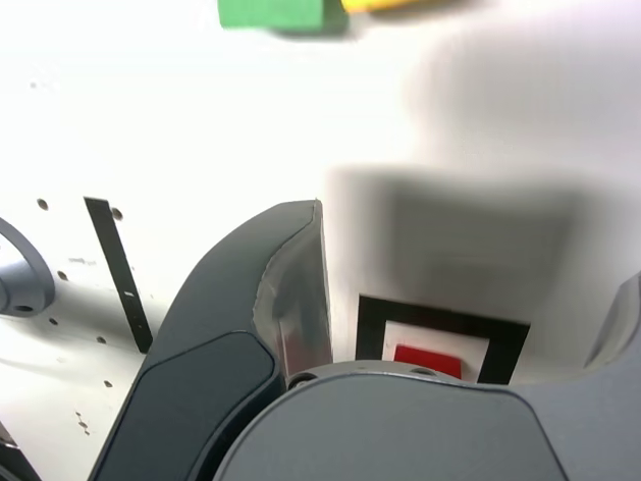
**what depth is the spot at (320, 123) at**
Around 7.7 inches

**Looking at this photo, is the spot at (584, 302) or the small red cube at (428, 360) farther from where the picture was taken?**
The small red cube at (428, 360)

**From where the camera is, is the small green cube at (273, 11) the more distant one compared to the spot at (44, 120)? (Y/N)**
N

